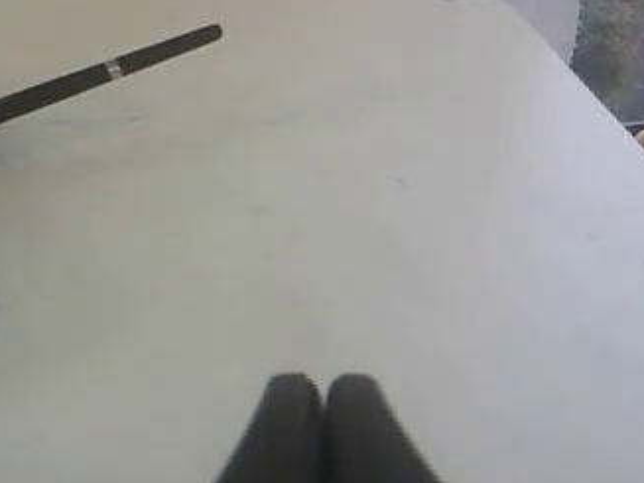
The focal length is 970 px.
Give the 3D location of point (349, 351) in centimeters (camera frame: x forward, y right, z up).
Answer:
(35.0, 1.0, -3.9)

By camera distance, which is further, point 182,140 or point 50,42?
point 50,42

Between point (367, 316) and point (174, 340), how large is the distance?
0.072 meters

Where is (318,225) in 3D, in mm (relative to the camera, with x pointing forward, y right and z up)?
(408, -2, 7)

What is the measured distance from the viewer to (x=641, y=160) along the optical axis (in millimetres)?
453

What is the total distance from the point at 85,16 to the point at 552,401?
37.3cm

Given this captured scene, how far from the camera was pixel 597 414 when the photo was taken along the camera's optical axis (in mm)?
328

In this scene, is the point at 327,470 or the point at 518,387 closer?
the point at 327,470

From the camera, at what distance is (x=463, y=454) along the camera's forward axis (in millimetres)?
314

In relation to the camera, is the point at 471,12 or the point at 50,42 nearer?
the point at 50,42

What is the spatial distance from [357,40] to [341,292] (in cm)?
22.0

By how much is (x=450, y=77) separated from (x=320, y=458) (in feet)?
1.431

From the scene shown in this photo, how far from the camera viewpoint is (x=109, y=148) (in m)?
0.455

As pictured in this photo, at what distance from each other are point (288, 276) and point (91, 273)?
0.254ft

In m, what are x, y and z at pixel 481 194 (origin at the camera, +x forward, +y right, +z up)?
(0.429, 0.070, 0.021)

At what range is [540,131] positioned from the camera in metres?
0.474

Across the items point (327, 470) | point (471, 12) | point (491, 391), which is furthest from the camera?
point (471, 12)

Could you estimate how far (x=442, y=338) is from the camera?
356mm

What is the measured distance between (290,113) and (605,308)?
0.189 meters

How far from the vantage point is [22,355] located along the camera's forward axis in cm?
34.5

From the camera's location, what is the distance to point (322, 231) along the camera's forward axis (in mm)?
406

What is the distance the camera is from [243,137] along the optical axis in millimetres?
464

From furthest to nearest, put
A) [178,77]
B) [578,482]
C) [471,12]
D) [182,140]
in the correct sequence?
[471,12], [178,77], [182,140], [578,482]
